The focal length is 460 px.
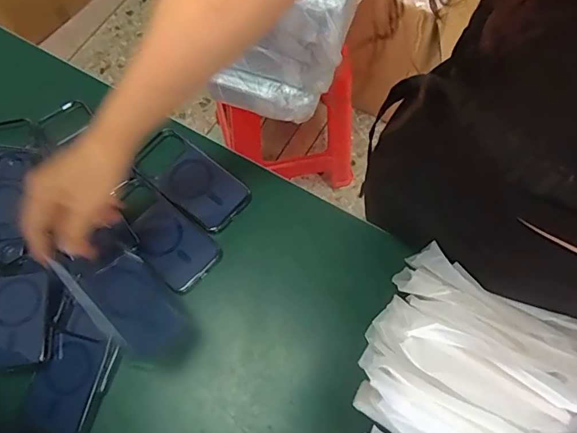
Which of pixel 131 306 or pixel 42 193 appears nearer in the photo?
pixel 42 193

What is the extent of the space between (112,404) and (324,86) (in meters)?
0.660

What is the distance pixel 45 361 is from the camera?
0.467 metres

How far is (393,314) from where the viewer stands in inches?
17.64

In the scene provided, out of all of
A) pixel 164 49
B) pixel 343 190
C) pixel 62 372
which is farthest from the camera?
pixel 343 190

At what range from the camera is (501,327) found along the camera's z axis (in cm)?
41.4

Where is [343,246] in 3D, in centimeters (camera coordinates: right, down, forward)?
(6.5, 3.6, 54.7)

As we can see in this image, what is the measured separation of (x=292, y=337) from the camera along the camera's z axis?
1.633 ft

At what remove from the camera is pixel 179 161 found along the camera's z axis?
573mm

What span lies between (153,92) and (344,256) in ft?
0.919

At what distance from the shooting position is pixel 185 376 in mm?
484

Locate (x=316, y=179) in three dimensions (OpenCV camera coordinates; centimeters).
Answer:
(8.3, -11.2, 142.8)

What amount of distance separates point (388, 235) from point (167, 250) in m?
0.261

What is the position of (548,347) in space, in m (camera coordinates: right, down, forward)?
(0.227, 0.116, 0.401)

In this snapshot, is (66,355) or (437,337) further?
(66,355)

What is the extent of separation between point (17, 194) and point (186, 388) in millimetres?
319

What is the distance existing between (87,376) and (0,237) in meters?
0.206

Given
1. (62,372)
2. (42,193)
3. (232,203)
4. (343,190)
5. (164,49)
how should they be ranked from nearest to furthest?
(164,49) → (42,193) → (62,372) → (232,203) → (343,190)

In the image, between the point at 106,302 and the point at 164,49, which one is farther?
the point at 106,302

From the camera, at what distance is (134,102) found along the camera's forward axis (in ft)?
1.271

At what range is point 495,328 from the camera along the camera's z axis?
0.413 metres

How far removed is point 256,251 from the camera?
0.543 meters

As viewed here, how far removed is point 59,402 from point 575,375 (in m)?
0.501
